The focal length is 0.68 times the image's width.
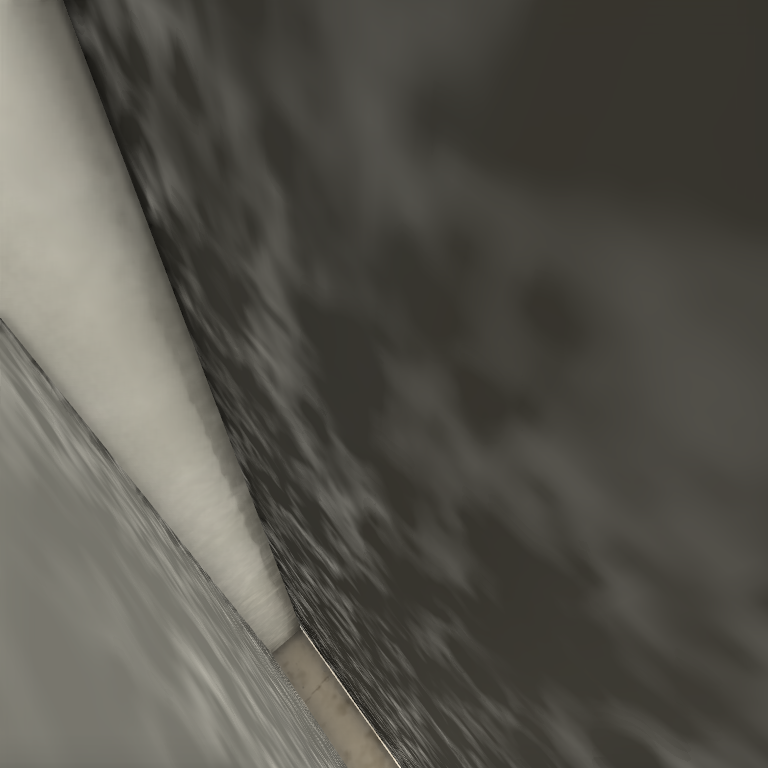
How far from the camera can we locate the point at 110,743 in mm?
75

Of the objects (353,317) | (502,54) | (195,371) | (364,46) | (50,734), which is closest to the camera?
(50,734)

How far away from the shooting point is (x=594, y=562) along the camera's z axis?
142mm

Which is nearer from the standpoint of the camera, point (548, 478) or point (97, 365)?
point (548, 478)

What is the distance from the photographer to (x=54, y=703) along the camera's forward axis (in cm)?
6.7

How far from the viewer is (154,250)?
356 millimetres

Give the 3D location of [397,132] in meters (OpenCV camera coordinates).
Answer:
(0.003, -0.053, 0.113)

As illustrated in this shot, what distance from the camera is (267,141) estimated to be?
159mm

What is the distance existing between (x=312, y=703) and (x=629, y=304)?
162.0 centimetres

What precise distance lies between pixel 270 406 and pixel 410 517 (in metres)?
0.14

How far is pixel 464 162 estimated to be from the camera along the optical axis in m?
0.10

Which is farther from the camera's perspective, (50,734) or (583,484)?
(583,484)

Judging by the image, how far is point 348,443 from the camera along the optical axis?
255 millimetres

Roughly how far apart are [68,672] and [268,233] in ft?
0.50

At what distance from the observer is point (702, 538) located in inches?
4.18

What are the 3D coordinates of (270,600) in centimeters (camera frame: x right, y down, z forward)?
(-23.9, 45.6, 112.2)

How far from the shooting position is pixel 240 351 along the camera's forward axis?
1.071ft

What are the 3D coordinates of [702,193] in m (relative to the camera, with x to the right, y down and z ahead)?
(0.043, -0.026, 0.072)

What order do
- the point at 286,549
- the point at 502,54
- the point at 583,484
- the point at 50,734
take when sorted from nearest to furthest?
1. the point at 50,734
2. the point at 502,54
3. the point at 583,484
4. the point at 286,549

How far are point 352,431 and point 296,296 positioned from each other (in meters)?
0.07

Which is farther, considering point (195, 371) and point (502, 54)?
point (195, 371)

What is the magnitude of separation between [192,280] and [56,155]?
0.09 m
